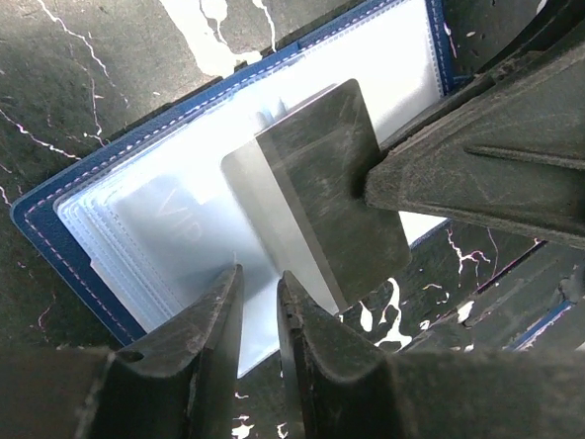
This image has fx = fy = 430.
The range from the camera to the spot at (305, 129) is 143 mm.
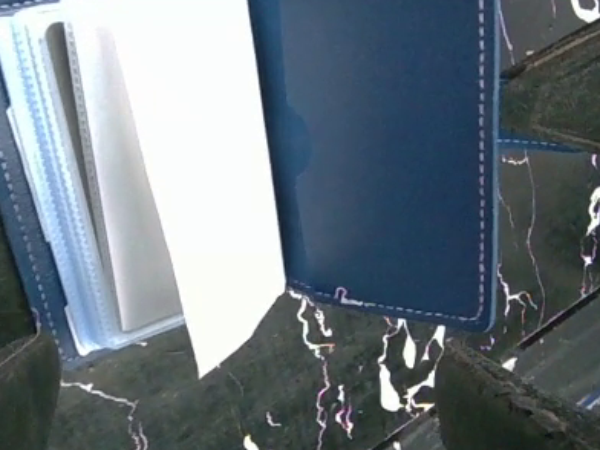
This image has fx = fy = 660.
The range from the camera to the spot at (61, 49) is 167 mm.
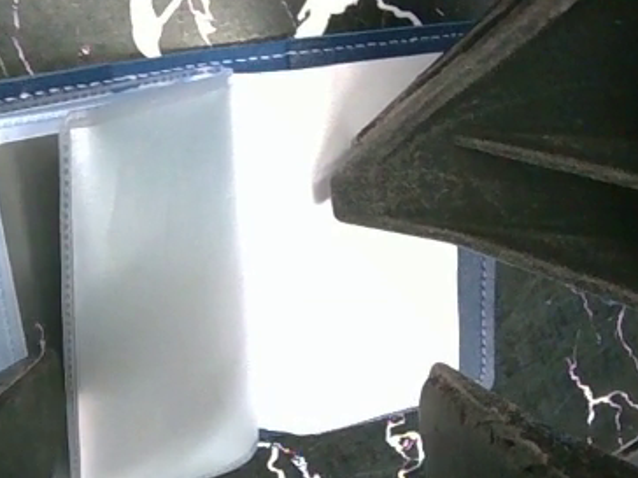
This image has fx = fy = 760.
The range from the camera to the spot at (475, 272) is 214 mm.
